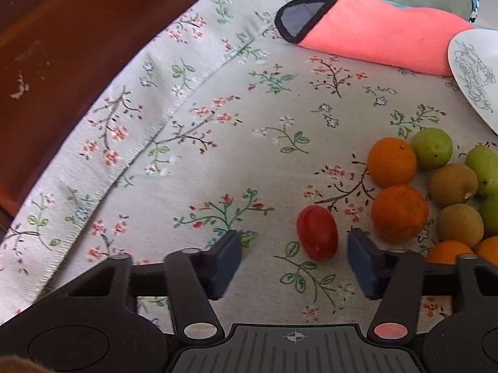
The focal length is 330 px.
A person stands in front of the camera, facing it. Which of their hands, left or right, is farther from the green fruit at (432, 145)?
Answer: Right
Which vertical rule-of-thirds line is the green fruit at (432, 145) farther from: left or right?
Answer: Left
